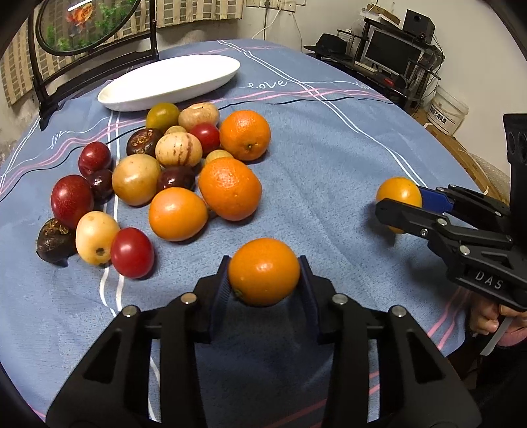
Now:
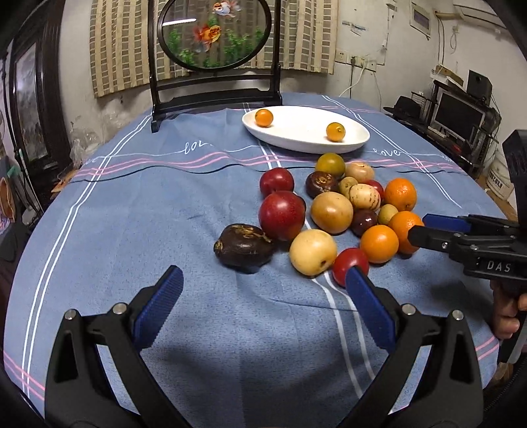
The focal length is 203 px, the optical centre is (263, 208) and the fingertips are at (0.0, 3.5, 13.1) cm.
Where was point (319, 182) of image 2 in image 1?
[138, 143]
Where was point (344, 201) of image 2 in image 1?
[139, 163]
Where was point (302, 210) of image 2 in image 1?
[86, 190]
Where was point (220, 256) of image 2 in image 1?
[40, 256]
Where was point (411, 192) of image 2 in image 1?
[256, 126]
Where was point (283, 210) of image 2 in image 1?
[63, 198]
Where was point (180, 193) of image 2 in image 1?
[36, 196]
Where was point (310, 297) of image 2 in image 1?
[89, 291]
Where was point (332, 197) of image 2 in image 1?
[126, 163]
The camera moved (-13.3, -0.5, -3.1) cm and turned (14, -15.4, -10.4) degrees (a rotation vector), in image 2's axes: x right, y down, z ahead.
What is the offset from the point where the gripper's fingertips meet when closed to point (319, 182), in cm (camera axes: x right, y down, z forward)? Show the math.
In image 1: (138, 143)
Lens distortion: too large to triangulate
Depth by eye ≈ 23.4 cm
Right of the camera ≈ 6.7 cm
Down from the camera ≈ -3.2 cm
From the fingertips = (right, down, depth) - fingertips = (6.7, -3.2, 23.4) - (0.0, 3.5, 13.1) = (6.7, -6.7, 10.3) cm
Would closing now pinch that exact spot? no
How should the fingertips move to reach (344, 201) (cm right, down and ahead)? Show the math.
In image 1: (139, 163)
Lens distortion: too large to triangulate
Depth by eye ≈ 19.1 cm
Right of the camera ≈ 8.1 cm
Down from the camera ≈ -0.7 cm
From the fingertips = (right, down, depth) - fingertips = (8.1, -0.7, 19.1) - (0.0, 3.5, 13.1) = (8.1, -4.2, 6.0) cm
Would closing now pinch that exact spot? no
